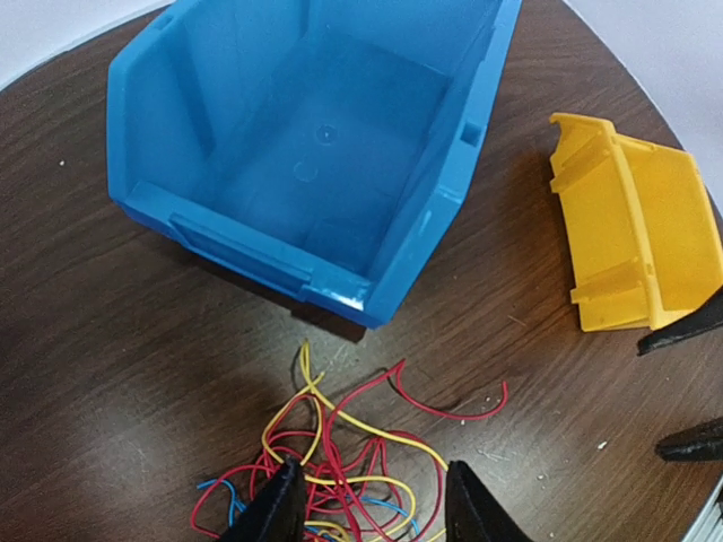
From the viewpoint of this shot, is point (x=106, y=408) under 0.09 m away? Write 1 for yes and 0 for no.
0
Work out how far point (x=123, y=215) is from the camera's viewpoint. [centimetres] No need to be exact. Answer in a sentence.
Point (x=123, y=215) has a depth from the camera of 21 cm.
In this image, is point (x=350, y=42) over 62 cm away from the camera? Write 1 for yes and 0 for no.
0
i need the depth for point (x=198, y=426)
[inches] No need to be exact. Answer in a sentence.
The depth of point (x=198, y=426) is 7 in.
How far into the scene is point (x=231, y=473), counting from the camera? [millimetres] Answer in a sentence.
Point (x=231, y=473) sits 185 mm from the camera.
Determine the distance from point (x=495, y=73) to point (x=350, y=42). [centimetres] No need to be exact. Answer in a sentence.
distance from point (x=495, y=73) to point (x=350, y=42) is roughly 18 cm
